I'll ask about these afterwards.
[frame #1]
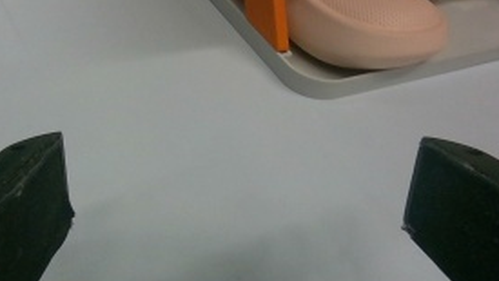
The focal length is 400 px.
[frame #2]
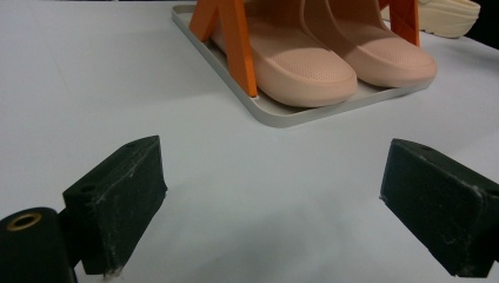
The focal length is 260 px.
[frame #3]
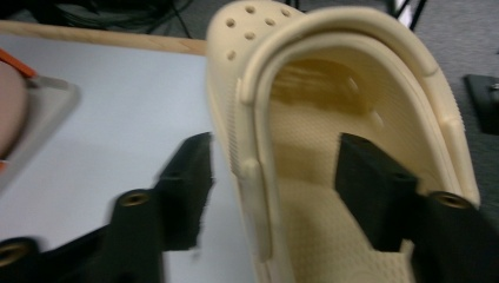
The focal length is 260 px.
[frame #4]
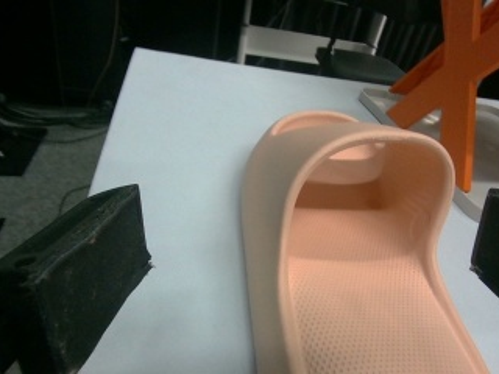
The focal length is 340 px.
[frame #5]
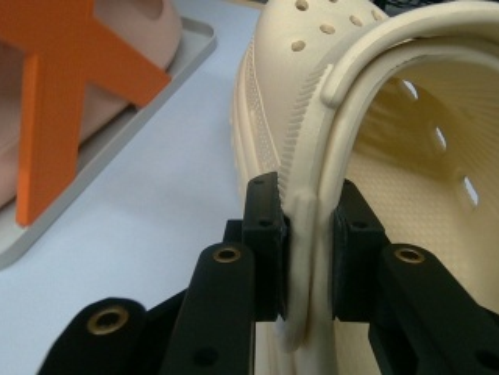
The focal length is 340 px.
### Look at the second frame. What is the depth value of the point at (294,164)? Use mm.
~177 mm

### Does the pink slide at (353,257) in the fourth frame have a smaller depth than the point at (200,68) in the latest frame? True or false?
true

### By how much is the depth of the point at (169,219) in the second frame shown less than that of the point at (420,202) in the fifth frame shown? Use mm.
29 mm

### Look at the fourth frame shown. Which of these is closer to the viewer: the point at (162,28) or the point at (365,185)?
the point at (365,185)

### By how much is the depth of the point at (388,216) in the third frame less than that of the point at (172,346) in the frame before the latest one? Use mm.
76 mm

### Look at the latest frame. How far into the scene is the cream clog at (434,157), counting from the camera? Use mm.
~164 mm

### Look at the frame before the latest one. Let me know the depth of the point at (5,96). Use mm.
~1365 mm

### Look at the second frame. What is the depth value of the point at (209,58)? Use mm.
~256 mm

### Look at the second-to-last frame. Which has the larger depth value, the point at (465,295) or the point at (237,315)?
the point at (465,295)

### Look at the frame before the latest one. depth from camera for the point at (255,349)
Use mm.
~147 mm

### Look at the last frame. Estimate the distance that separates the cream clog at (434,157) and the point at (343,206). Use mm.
~107 mm

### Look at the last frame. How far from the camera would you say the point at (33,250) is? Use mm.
~194 mm

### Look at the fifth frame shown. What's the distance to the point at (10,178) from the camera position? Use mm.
~192 mm

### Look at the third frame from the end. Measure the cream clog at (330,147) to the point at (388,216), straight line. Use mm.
~87 mm

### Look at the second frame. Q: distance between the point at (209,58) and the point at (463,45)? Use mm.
~439 mm

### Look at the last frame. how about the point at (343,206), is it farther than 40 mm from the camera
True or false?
true

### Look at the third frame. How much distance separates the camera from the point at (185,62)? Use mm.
~247 mm

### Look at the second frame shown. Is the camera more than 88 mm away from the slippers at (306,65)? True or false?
true

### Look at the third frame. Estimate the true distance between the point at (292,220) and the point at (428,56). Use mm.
~90 mm

